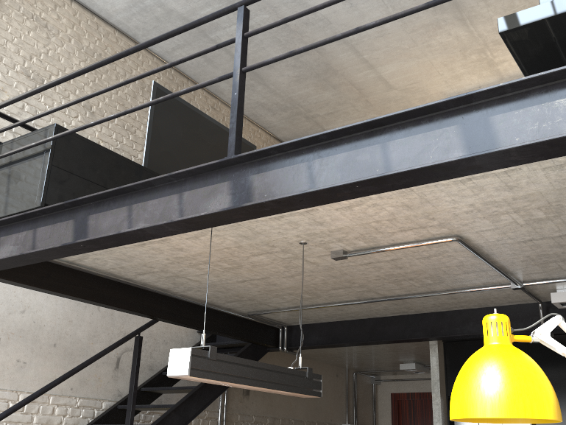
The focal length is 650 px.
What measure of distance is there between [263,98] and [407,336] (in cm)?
356

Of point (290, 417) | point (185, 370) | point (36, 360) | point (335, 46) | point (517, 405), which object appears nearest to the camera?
point (517, 405)

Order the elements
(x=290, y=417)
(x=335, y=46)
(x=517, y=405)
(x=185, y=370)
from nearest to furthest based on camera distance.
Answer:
(x=517, y=405) < (x=185, y=370) < (x=335, y=46) < (x=290, y=417)

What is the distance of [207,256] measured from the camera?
13.5ft

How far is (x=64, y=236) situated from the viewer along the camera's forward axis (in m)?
3.34

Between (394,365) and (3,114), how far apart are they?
6.31 m

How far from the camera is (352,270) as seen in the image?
433 cm

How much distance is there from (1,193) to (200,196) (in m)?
1.63

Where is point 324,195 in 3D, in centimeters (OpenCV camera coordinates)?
(16, -6, 248)

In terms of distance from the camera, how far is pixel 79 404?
5.49 m

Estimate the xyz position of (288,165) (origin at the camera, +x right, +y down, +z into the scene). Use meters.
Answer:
(0.02, -0.19, 2.64)

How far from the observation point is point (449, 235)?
3574 millimetres

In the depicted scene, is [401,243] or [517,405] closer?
[517,405]

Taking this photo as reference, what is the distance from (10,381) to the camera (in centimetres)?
501

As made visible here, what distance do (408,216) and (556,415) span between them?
7.21 feet

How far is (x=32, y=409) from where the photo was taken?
512 centimetres

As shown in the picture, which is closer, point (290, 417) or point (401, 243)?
point (401, 243)

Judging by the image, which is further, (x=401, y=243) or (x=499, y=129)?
(x=401, y=243)

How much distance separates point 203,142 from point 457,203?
2.69 metres

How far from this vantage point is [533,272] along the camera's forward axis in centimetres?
424

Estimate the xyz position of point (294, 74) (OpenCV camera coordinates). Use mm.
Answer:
(125, -1550, 7297)

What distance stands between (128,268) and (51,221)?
108cm

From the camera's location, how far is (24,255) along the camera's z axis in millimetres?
3401
